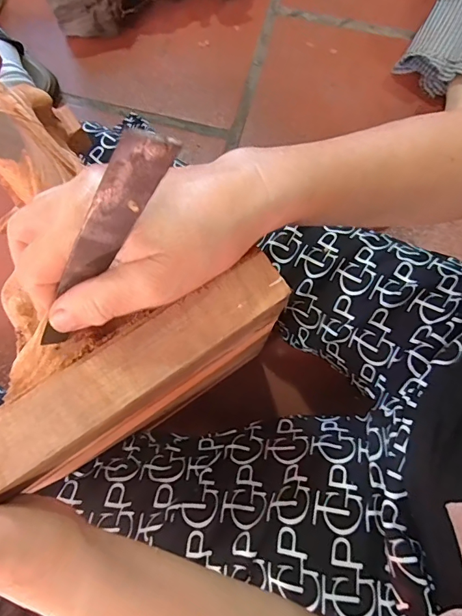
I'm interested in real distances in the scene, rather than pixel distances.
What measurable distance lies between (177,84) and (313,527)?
679mm

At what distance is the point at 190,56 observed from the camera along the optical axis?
728mm

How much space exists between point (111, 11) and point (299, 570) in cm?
81.2

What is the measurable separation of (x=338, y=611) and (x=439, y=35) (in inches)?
31.19

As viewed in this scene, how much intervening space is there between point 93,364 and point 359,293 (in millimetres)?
314

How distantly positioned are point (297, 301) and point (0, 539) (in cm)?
35.6

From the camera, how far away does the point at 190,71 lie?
28.42 inches

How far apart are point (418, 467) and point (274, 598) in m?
0.144

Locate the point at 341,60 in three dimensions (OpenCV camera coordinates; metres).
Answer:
(0.189, -0.425, 0.728)

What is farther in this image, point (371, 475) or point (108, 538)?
point (371, 475)

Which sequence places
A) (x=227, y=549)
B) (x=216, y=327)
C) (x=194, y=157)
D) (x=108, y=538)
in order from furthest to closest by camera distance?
1. (x=194, y=157)
2. (x=227, y=549)
3. (x=108, y=538)
4. (x=216, y=327)

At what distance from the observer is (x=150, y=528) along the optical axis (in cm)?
38.4

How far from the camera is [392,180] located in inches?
9.60

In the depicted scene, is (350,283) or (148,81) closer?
(350,283)

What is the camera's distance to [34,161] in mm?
350

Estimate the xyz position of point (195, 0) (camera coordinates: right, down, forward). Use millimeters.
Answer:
(-63, -545, 745)

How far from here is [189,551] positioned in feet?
1.253

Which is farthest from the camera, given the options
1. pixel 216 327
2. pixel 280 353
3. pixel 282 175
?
pixel 280 353

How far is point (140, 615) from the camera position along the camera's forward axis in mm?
241

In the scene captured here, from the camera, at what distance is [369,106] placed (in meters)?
0.715

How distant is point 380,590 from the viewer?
362 millimetres

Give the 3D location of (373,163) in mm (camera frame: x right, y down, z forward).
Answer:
(77, -79, 233)

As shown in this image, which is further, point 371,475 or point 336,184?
point 371,475
